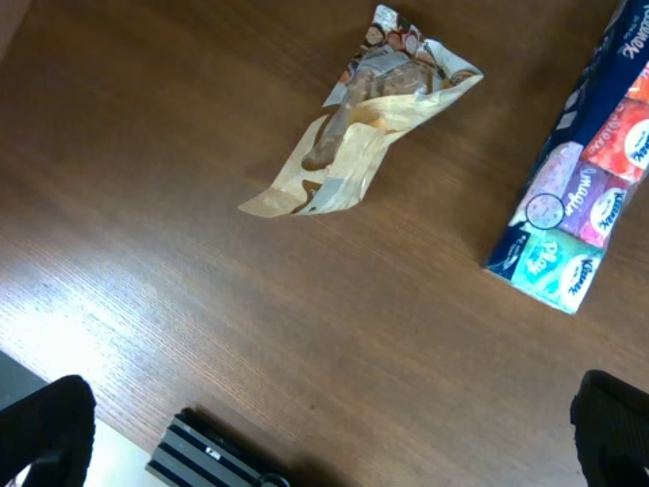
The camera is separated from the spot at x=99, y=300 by 45 centimeters.
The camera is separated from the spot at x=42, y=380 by 47 centimeters.
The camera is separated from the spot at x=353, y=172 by 34 centimeters.
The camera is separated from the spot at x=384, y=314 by 40 centimeters.
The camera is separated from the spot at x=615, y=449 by 7 centimeters.
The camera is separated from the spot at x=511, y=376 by 37 centimeters.
